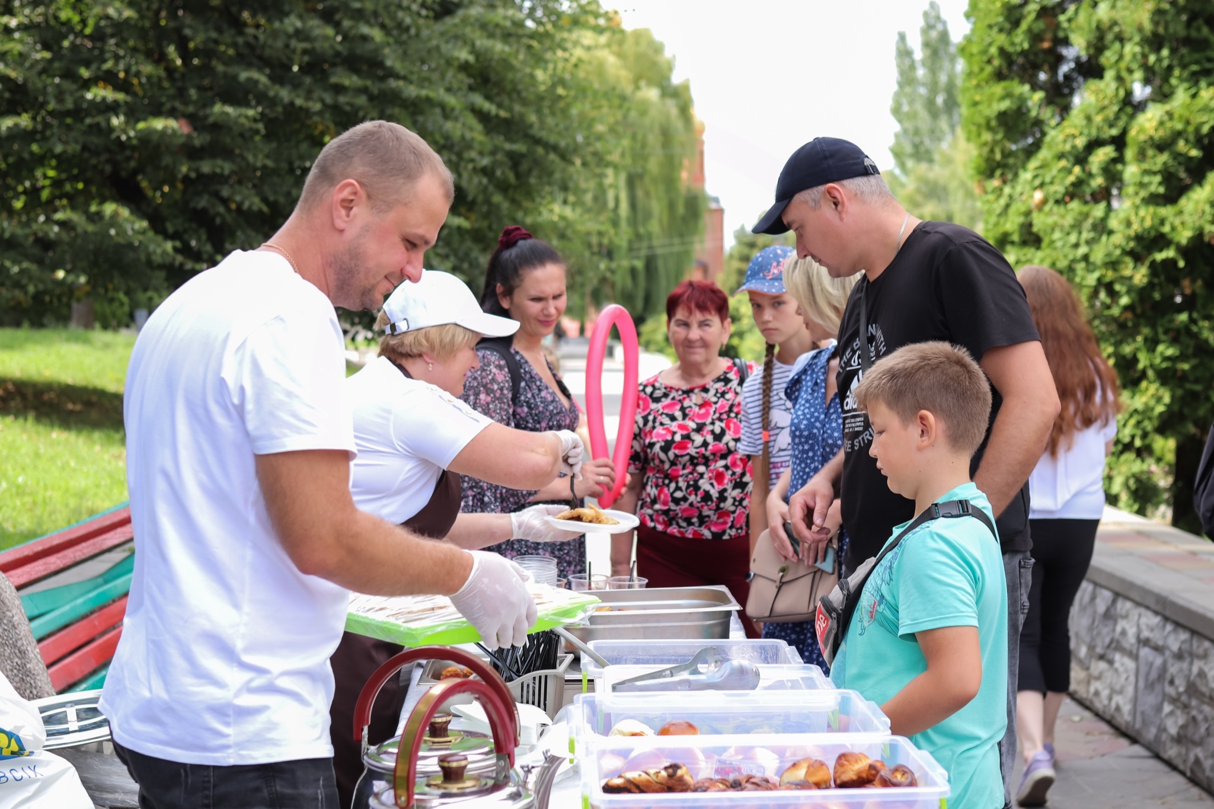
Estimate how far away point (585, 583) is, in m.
2.83
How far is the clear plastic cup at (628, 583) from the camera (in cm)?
293.6
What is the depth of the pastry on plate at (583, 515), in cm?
283.6
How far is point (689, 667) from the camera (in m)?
1.96
